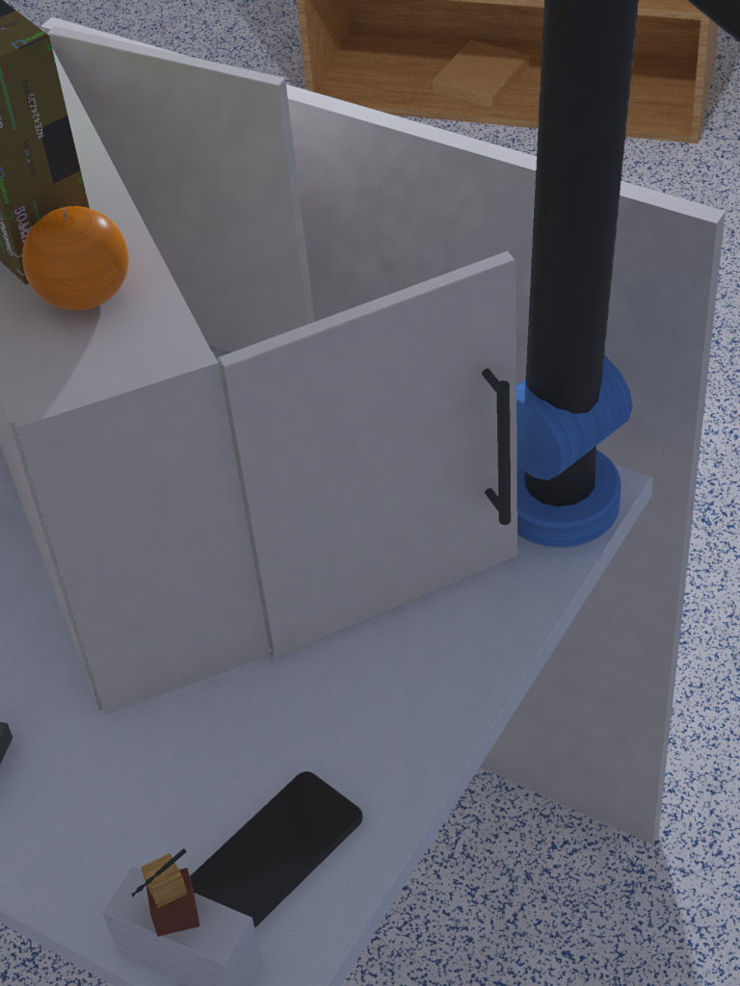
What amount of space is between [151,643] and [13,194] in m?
0.41

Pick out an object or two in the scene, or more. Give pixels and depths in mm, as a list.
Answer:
- cube [165, 882]: 1268 mm

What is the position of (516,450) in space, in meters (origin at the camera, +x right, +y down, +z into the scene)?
(0.135, -0.039, 1.575)

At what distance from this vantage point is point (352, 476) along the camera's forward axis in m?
1.44

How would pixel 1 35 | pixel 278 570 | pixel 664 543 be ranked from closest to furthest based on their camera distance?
pixel 1 35
pixel 278 570
pixel 664 543

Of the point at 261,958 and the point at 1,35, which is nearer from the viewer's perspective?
the point at 1,35

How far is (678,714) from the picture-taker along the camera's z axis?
2.45 metres

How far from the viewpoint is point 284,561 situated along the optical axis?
1.48 metres

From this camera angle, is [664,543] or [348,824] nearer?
[348,824]

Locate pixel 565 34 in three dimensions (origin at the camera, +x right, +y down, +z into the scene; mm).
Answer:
(141, -331, 1236)

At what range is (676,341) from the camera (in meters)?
1.66

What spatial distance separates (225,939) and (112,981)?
0.454ft

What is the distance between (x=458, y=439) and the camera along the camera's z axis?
1.47 meters

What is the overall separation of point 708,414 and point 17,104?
70.36 inches

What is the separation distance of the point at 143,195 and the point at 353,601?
0.48 m

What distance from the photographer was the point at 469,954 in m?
2.22

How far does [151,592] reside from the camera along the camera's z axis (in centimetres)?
144.6

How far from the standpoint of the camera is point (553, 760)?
7.531ft
